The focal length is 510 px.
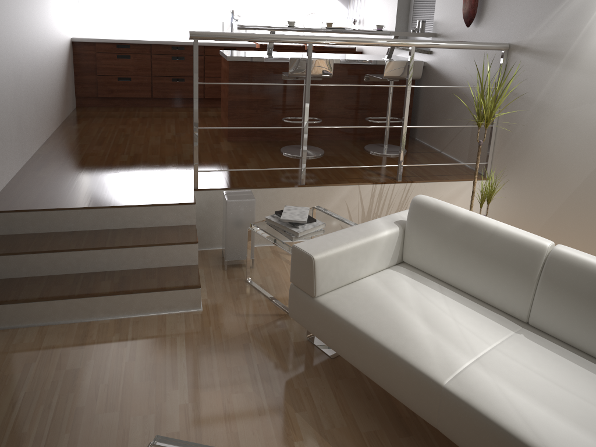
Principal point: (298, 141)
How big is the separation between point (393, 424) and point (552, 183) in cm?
201

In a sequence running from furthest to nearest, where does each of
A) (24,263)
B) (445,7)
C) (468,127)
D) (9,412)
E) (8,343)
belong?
1. (445,7)
2. (468,127)
3. (24,263)
4. (8,343)
5. (9,412)

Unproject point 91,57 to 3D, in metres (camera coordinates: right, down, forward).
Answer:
(-2.38, -0.97, 5.86)

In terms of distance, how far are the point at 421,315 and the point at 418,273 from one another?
0.39 metres

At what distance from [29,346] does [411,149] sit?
3445 mm

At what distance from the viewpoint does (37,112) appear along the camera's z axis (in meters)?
4.20

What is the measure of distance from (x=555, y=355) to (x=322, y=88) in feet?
10.7

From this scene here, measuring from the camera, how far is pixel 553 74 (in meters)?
3.35

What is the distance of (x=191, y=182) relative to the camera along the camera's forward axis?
359cm

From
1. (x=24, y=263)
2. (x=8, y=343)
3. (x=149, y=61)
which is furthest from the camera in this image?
(x=149, y=61)

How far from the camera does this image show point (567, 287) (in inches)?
81.3

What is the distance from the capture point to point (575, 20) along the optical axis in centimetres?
316

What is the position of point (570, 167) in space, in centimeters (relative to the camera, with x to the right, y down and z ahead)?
(172, 16, 322)

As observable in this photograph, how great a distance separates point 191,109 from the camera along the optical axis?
6.16 m

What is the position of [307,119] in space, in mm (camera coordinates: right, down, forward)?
(67, -159, 3545)

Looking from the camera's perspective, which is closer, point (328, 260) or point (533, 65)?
point (328, 260)

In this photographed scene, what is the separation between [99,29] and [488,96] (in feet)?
16.5

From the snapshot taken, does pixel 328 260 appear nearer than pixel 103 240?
Yes

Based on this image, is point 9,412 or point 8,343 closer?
point 9,412

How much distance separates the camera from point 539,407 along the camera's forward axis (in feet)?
5.61

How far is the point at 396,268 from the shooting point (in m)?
2.64

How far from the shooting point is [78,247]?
113 inches

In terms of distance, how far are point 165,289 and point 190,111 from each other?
11.5 feet
